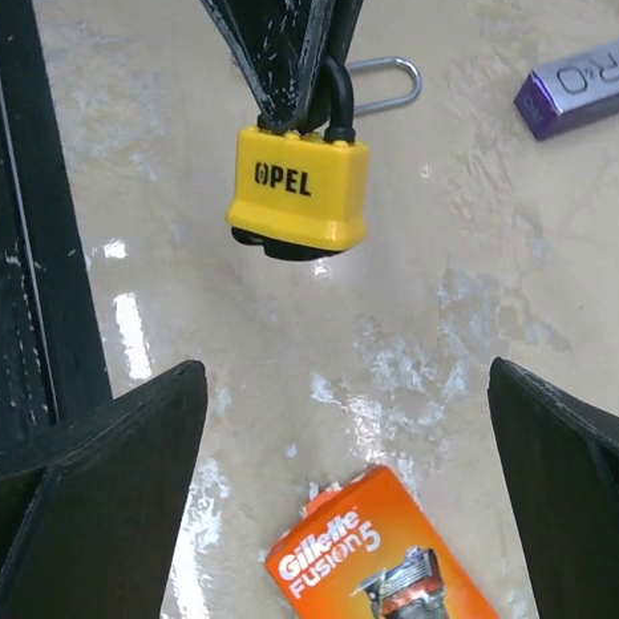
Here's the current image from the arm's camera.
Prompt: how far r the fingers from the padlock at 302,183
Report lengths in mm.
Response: About 65 millimetres.

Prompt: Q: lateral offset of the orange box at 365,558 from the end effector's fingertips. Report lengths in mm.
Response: My estimate is 10 millimetres to the right.

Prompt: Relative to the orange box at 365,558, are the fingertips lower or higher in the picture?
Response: In the picture, the fingertips appear higher than the orange box at 365,558.

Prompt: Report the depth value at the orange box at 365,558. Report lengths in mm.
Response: I'd say 331 millimetres.

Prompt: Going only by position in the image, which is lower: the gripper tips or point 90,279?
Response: In the image, the gripper tips appear lower than point 90,279.

